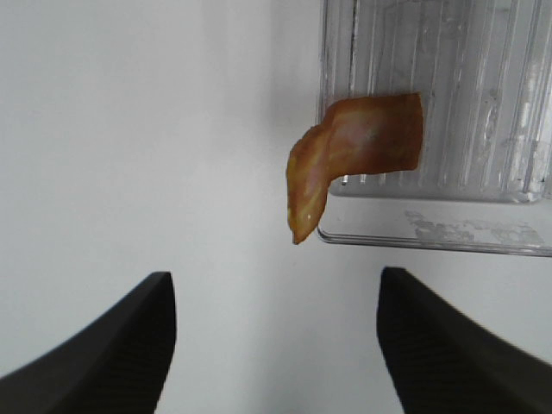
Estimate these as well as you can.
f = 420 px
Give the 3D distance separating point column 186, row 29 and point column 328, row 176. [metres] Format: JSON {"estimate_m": 0.110}
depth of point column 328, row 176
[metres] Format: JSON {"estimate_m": 0.225}
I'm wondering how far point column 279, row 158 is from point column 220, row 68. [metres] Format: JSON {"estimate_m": 0.060}
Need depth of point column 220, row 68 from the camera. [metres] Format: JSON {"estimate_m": 0.235}
